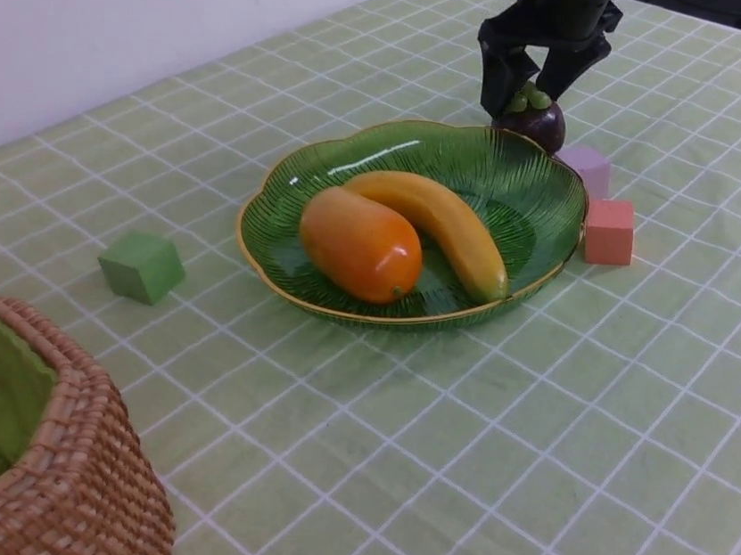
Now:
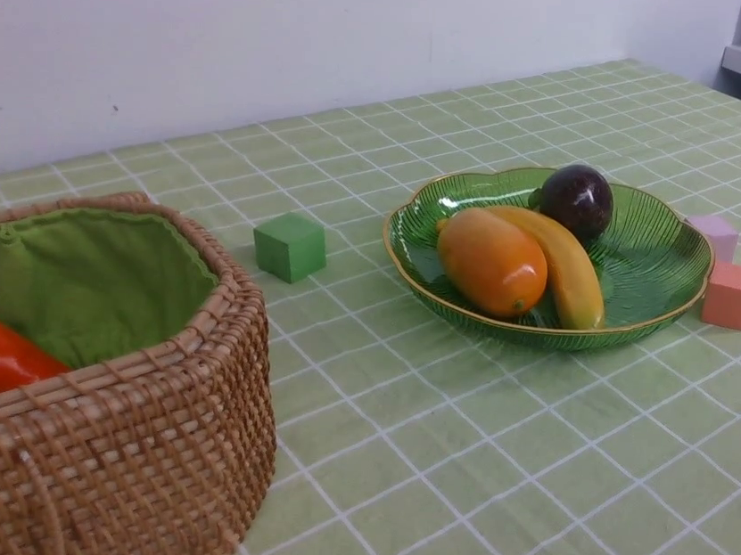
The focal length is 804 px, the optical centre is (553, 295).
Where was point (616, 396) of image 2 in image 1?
[511, 365]
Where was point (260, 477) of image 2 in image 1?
[160, 544]
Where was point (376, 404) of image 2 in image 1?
[267, 427]
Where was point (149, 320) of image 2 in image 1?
[1, 405]
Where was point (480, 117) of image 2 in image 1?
[325, 60]
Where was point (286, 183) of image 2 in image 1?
[125, 182]
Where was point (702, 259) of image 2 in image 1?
[577, 198]
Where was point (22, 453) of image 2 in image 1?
out of view
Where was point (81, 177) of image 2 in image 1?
out of view
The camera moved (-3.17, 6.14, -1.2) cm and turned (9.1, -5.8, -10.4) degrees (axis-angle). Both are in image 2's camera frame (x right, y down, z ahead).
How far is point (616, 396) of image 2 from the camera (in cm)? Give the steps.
Match in image 1: (511, 365)
Lens distortion: small
Corrected for the turn = (511, 365) rotated by (-9.1, 5.8, 10.4) degrees = (568, 494)
Shift in y = 494 - 396 = 98 px
Pixels from centre = 494 - 295 = 199 px
Depth = (focal length · move down - pixels from centre · move ahead) / shift = (804 · 6.14 - 199 · (-1.2)) / 98 = (4936.56 - (-238.8)) / 98 = 5175.36 / 98 = 52.8 cm
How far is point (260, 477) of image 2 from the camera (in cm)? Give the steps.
Match in image 1: (160, 544)
Lens distortion: small
Corrected for the turn = (160, 544) rotated by (-9.1, 5.8, 10.4) degrees = (188, 605)
Shift in y = 605 - 477 = 128 px
Pixels from centre = 605 - 295 = 310 px
Depth = (focal length · move down - pixels from centre · move ahead) / shift = (804 · 6.14 - 310 · (-1.2)) / 128 = (4936.56 - (-372)) / 128 = 5308.56 / 128 = 41.5 cm
